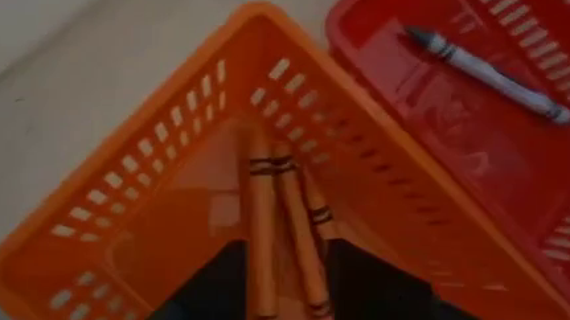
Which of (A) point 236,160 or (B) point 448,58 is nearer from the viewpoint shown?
(A) point 236,160

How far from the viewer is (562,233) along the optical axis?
0.203 meters

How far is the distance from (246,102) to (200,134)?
2.3 centimetres

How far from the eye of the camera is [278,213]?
0.177 m

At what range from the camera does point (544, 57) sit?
21.0 cm

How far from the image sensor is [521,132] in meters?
0.214

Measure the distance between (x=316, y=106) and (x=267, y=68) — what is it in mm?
22

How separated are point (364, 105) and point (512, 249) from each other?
0.221 feet

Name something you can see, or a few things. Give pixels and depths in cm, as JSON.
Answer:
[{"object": "grey crayon", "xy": [483, 76], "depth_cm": 20.6}]

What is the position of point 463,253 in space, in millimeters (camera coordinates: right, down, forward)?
(65, 34, 160)

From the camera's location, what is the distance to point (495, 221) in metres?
0.141

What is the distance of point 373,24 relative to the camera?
201mm

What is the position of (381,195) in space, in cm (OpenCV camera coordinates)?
(3.6, 1.4, 16.6)

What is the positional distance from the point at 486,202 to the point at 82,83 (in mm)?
157

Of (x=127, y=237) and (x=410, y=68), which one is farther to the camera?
(x=410, y=68)

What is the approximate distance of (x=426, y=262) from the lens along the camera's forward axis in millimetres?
182

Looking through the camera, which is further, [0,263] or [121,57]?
[121,57]

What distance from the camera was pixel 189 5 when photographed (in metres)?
0.187
